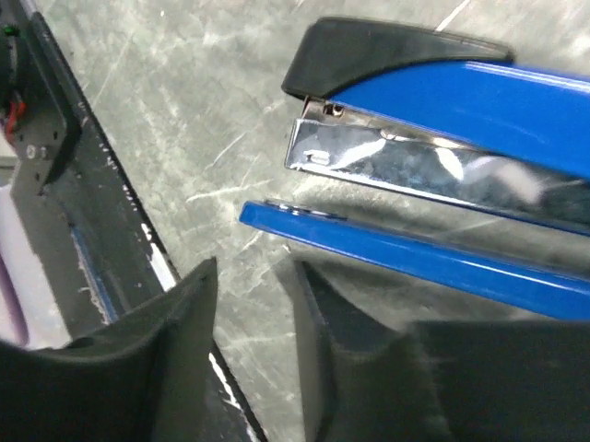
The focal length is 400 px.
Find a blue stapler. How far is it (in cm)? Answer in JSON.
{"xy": [450, 126], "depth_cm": 9.8}
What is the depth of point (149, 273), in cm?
21.9
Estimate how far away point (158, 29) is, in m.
0.21
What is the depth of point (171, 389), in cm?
8.8
